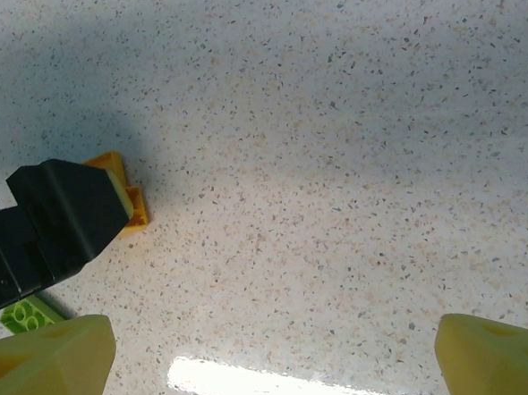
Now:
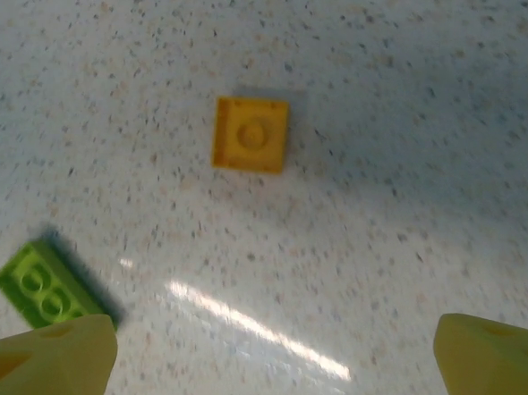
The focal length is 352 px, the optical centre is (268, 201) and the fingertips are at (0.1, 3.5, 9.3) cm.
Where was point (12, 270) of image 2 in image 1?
[12, 311]
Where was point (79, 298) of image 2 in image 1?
[50, 317]
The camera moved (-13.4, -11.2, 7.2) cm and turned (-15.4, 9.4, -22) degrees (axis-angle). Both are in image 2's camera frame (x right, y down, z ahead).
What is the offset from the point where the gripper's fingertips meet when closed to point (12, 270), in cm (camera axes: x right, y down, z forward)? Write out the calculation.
Same point in image 1: (12, 311)
Lens distortion: small
Without the rotation = (12, 311) rotated by (15.4, -9.4, 22) degrees = (-93, 95)
Parallax in y = 95 − 270 = -175 px
Pixels from centre = 95 − 201 = -106 px
Depth = (focal length × move down − pixels from centre × move ahead) / parallax = (352 × (-11.2) − (-106) × 7.2) / (-175) = (-3942.4 − (-763.2)) / (-175) = -3179.2 / (-175) = 18.2 cm
Right of the camera ≈ -13.4 cm
Down from the camera ≈ 3.6 cm
Offset = (right, down, depth) − fingertips = (-13.4, 3.6, 18.2) − (0.1, 3.5, 9.3) = (-13.5, 0.1, 8.9) cm
Between the fingers? no
